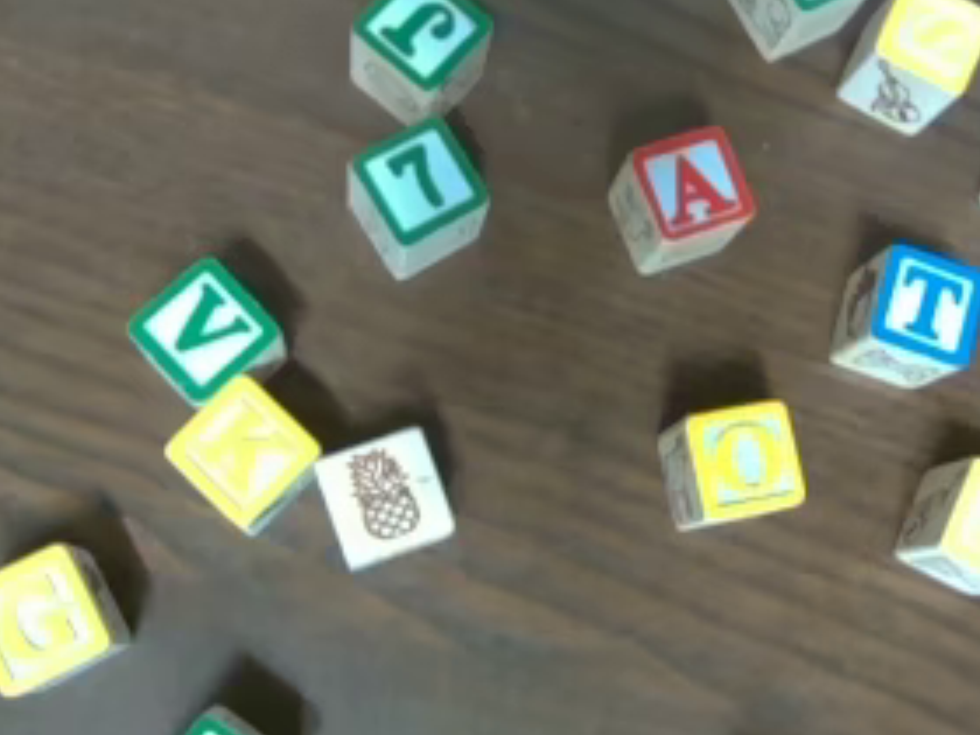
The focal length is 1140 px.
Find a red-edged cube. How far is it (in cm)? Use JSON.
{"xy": [680, 197], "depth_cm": 32.1}
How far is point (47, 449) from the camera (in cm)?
32.3
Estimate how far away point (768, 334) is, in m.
0.35
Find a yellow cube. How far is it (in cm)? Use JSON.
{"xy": [243, 453], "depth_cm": 29.9}
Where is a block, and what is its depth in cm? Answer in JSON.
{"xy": [40, 614], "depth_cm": 28.8}
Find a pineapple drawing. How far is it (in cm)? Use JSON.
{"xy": [376, 474], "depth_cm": 30.1}
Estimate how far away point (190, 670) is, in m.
0.32
